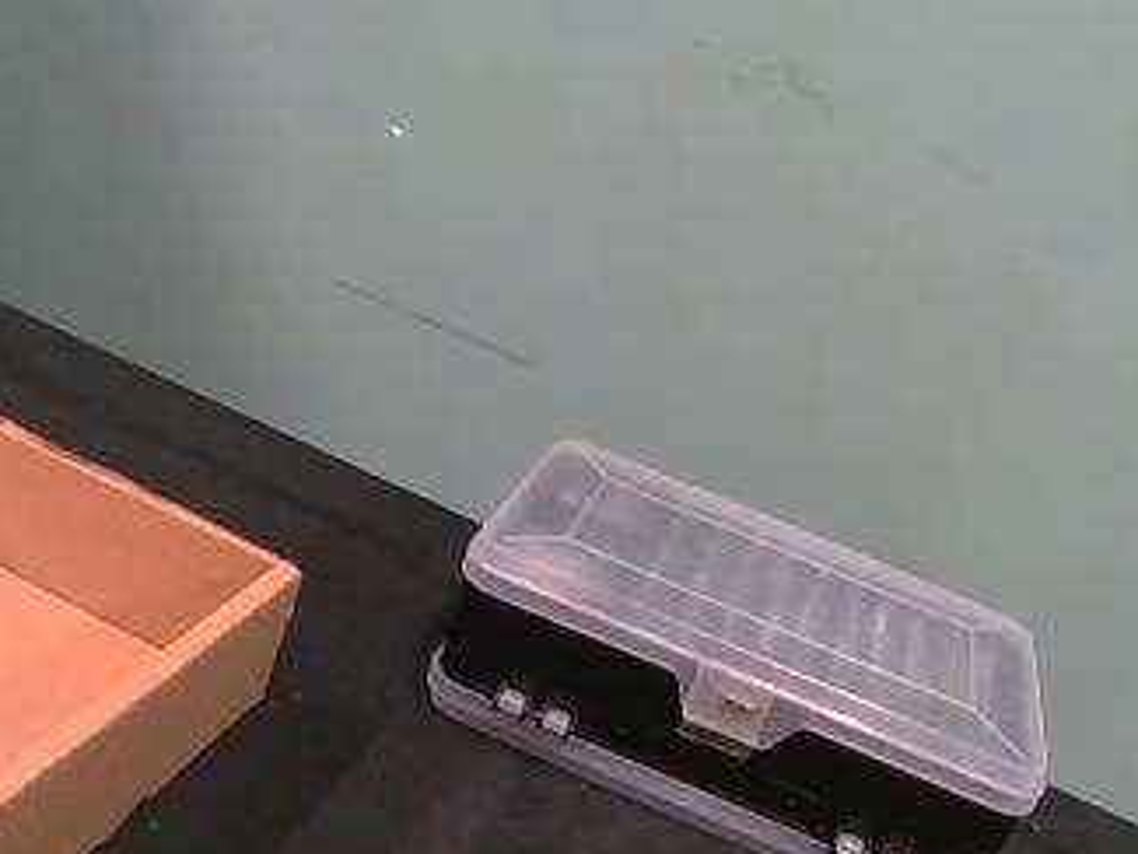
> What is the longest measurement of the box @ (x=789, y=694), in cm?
That's around 15.2 cm.
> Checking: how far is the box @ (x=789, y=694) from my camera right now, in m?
0.342 m from the camera.
